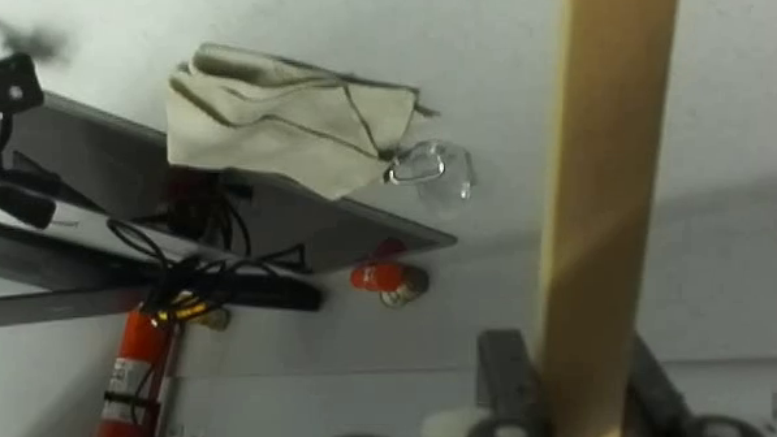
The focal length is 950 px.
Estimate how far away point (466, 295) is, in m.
0.891
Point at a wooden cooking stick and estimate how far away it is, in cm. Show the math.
Pixel: (609, 168)
Edge pixels: (551, 150), (656, 161)
Size in the image = √((656 − 551)² + (161 − 150)²) = 106 px
Physical size ≈ 1.5 cm
Distance from the camera = focal length × physical size / size in the image = 950 × 1.5 / 106 = 13.4 cm
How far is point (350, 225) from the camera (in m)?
0.873
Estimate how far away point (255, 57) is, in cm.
54.4
